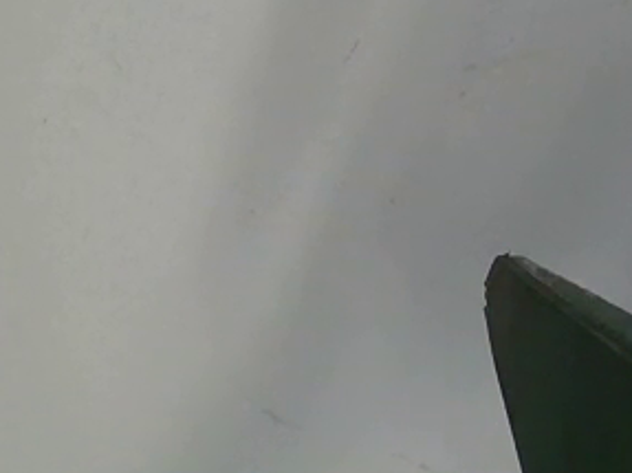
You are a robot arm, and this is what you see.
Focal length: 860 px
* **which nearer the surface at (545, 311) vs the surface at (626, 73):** the surface at (545, 311)
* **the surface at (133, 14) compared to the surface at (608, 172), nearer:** the surface at (608, 172)
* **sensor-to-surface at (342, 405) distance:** 11.6 inches
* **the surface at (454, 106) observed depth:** 11.0 inches
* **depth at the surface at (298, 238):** 11.7 inches
